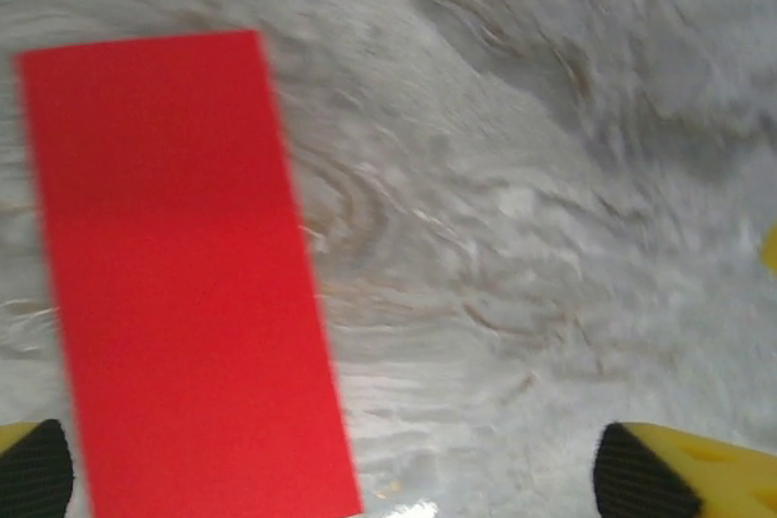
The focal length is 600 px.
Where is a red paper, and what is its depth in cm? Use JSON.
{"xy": [213, 436], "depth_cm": 21.3}
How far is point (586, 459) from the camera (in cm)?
29.7
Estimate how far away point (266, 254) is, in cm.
23.0
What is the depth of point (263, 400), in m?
0.218
